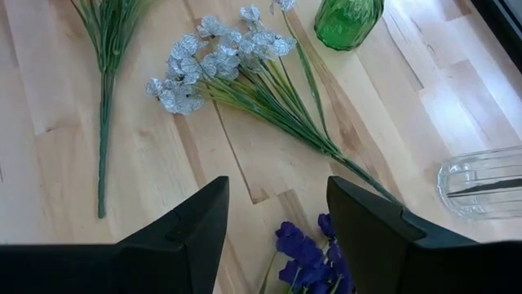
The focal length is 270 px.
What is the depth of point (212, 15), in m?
0.308
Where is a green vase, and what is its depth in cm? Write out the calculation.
Position in the image: (347, 17)
Edge pixels: (315, 25), (374, 25)
Size in the image = 374 - 315 = 59 px
True size ≈ 6.4 cm
Depth = focal length × true size / size in the image = 270 × 6.4 / 59 = 29.3 cm
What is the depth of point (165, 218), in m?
0.069
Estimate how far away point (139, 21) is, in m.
0.299
